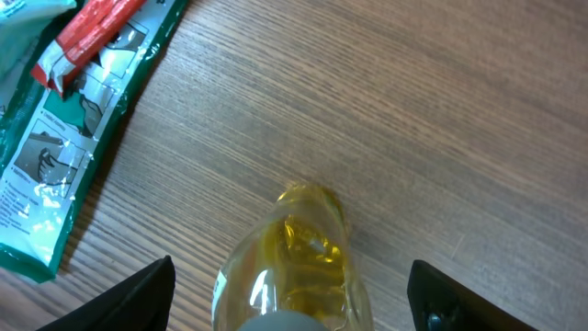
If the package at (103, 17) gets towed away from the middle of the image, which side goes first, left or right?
left

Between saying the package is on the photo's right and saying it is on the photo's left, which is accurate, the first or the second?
the second

